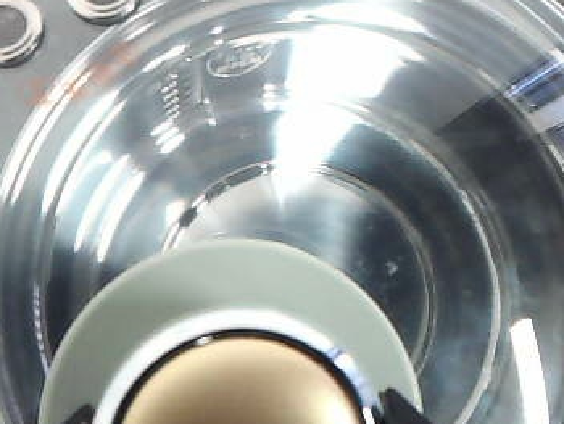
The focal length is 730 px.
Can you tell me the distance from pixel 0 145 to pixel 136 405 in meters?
0.345

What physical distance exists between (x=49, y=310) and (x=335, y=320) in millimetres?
192

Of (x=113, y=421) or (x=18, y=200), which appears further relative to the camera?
(x=18, y=200)

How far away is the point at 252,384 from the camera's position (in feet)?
0.287

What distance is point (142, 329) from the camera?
0.105 m

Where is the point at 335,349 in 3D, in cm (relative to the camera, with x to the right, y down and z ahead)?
(0.7, 1.7, 9.1)

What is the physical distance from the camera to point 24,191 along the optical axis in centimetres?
26.0

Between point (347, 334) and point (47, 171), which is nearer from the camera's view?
point (347, 334)

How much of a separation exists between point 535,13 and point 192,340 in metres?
0.121

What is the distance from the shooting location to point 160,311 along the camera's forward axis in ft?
0.345

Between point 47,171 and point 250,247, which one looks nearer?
point 250,247

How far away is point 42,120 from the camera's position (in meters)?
0.246

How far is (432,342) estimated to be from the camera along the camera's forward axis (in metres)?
0.330

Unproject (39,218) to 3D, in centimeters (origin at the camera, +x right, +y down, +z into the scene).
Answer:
(-8.9, 0.2, 26.6)

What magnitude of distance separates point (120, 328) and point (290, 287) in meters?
0.026

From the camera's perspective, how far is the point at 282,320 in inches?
3.60

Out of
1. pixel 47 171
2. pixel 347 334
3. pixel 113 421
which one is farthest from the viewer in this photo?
pixel 47 171

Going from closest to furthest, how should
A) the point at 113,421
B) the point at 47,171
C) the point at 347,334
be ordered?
1. the point at 113,421
2. the point at 347,334
3. the point at 47,171

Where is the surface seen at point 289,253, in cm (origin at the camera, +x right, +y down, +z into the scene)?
(0.1, 0.6, 11.1)

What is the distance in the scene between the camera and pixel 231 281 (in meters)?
0.107

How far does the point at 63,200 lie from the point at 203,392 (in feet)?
0.645

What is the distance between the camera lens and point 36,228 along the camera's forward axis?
0.266 metres
